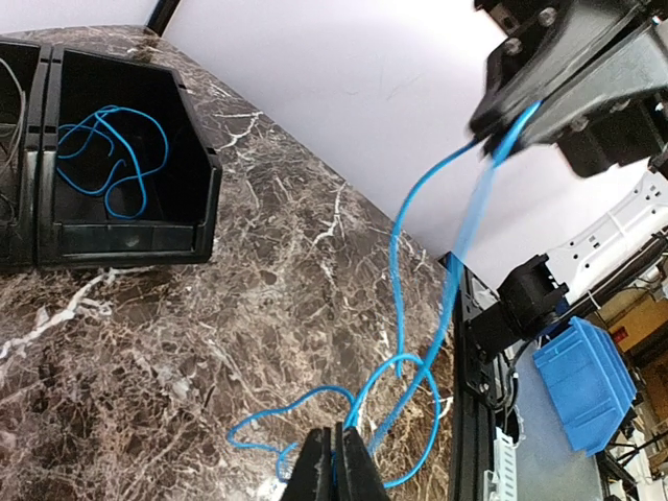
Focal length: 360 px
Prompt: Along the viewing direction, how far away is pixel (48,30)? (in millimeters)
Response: About 317 mm from the camera.

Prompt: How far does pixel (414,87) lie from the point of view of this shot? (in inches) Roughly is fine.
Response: Roughly 21 in from the viewpoint.

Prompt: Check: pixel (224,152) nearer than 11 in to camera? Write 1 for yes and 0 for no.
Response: 0

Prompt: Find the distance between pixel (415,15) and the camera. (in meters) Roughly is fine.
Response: Roughly 0.46 m from the viewpoint.

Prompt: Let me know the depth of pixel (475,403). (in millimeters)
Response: I'd estimate 378 mm.

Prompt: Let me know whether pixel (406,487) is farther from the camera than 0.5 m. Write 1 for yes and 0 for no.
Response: 0

